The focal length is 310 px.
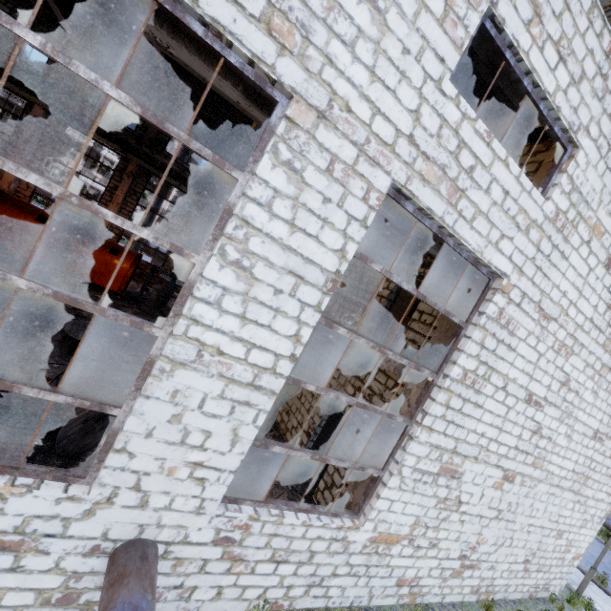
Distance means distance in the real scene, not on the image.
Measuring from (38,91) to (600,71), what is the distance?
21.6 metres

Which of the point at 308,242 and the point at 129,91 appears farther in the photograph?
the point at 129,91

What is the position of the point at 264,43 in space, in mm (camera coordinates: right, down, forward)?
(-413, -2666, 3107)

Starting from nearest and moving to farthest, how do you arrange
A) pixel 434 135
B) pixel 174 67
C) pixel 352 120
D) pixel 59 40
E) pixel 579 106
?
pixel 352 120 → pixel 434 135 → pixel 579 106 → pixel 174 67 → pixel 59 40

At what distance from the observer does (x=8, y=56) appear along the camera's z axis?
15008 millimetres

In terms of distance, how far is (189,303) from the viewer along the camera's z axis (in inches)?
136

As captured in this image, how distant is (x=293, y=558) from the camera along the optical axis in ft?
16.8

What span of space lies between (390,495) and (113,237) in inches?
785

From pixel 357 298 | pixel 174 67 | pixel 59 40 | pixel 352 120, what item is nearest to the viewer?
pixel 352 120

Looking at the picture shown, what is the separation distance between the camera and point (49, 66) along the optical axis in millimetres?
15625

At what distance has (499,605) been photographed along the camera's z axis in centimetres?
838

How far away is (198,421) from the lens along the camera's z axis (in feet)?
12.7

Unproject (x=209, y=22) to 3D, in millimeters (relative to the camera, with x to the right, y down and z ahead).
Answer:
(-910, -2686, 2898)

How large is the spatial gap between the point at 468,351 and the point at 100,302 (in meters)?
14.2

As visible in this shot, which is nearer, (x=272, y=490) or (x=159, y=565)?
(x=159, y=565)

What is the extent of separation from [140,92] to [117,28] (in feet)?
15.3

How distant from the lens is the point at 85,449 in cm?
577

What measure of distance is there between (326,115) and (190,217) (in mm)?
18353

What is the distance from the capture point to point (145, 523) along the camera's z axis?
3.95 metres

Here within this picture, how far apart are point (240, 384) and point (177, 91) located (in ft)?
57.4

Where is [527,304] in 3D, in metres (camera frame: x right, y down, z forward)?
(4.18, -0.03, 5.76)

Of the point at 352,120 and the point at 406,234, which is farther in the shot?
the point at 406,234

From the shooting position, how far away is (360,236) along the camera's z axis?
4.07 meters
